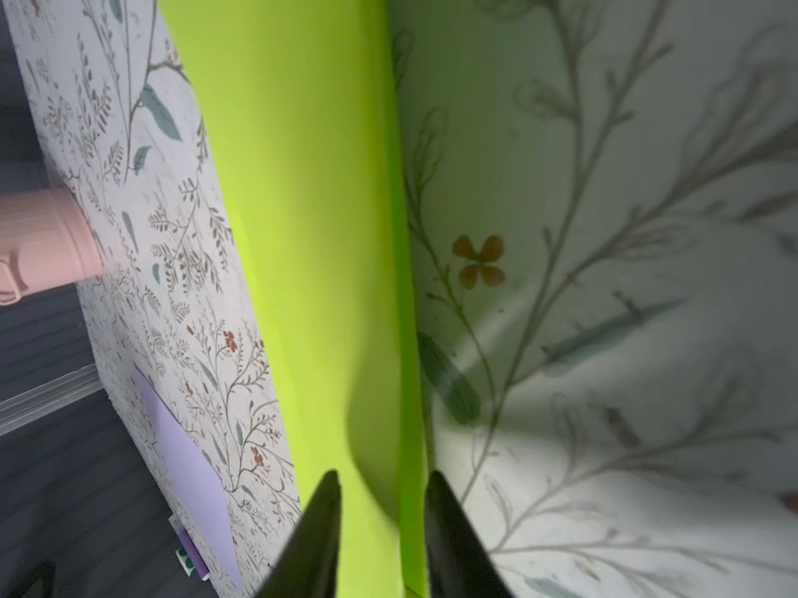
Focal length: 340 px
Is the lime-green paper seen at column 288, row 66 further left than the gripper is?
Options: No | Yes
-> Yes
The lime-green paper seen at column 288, row 66: still ahead of the fingertips after they advance 0.064 m in the direction they face?
Options: No | Yes
-> No
